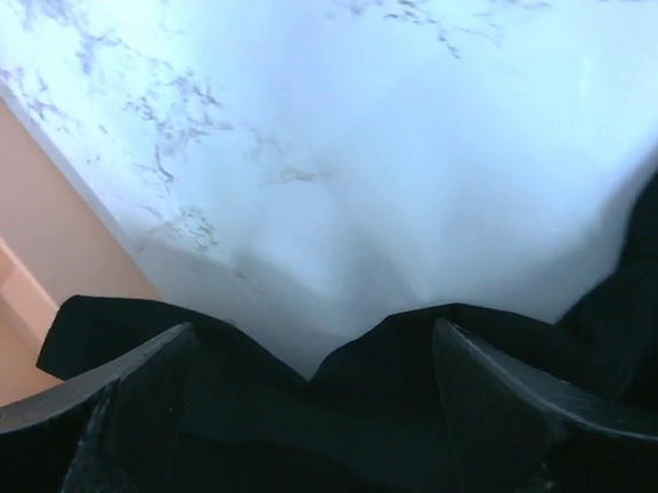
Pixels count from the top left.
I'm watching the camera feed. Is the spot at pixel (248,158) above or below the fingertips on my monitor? above
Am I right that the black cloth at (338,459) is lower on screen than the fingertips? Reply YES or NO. YES
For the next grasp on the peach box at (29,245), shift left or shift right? left
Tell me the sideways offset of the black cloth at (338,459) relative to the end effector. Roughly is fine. 1 centimeter right
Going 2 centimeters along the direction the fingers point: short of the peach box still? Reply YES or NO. YES
